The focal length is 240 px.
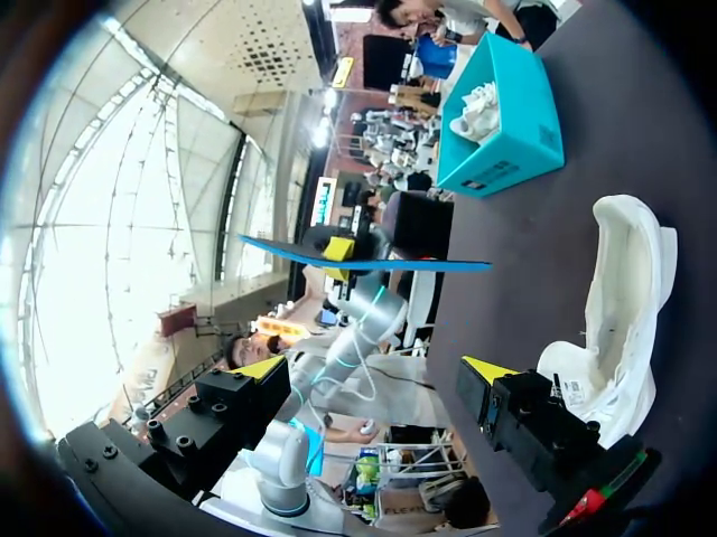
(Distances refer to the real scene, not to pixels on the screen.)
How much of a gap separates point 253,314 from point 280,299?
121.0 centimetres

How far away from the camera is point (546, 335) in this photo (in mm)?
305

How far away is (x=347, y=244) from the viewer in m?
0.253

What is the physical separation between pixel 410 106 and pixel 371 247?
547.8 cm

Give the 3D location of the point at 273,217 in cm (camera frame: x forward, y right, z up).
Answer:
(674.7, -313.0, 180.6)

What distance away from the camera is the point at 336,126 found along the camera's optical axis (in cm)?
608.4

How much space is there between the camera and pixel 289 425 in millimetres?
362

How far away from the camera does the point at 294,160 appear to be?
20.836 feet

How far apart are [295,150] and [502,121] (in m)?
7.385

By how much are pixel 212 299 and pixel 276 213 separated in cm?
326.2

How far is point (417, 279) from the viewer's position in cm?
132.9

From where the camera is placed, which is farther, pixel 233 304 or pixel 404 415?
pixel 233 304

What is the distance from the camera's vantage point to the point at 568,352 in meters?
0.135

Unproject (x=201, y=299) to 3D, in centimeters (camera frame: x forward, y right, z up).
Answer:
(470.0, -430.5, -59.5)

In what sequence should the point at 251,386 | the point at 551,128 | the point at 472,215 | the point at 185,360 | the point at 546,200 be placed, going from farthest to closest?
the point at 185,360 > the point at 472,215 > the point at 546,200 > the point at 551,128 > the point at 251,386

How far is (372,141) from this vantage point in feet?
15.322

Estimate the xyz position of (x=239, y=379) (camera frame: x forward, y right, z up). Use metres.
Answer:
(0.073, -0.051, -0.040)

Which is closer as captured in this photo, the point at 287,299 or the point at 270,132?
the point at 270,132

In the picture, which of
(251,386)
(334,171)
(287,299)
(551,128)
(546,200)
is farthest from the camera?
(287,299)

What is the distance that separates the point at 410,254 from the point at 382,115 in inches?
130.49

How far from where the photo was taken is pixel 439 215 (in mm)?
1737

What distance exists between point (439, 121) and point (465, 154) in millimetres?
3877
